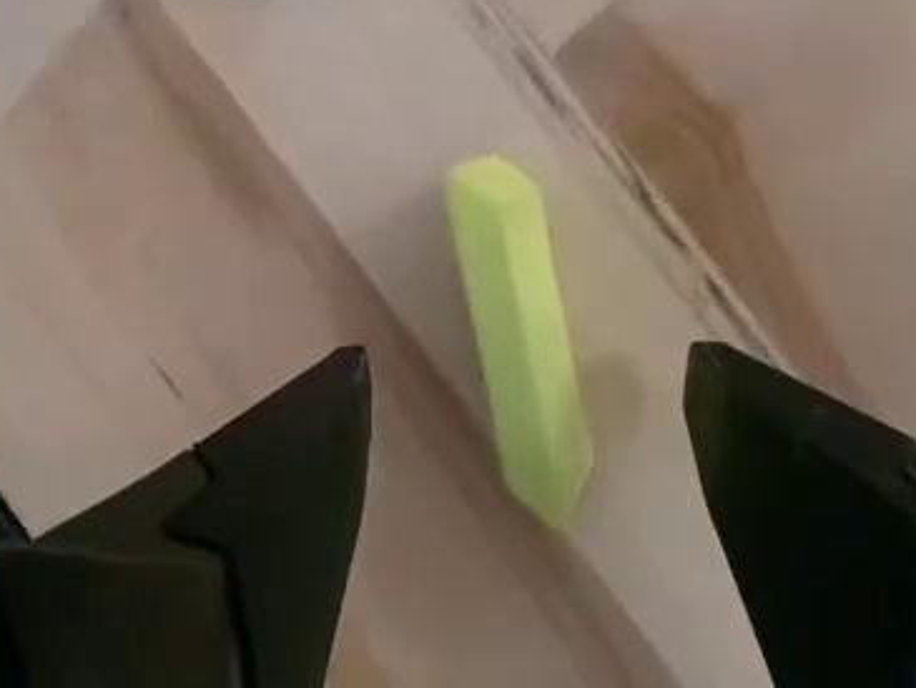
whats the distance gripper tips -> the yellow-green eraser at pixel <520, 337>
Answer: The gap is 6 millimetres.
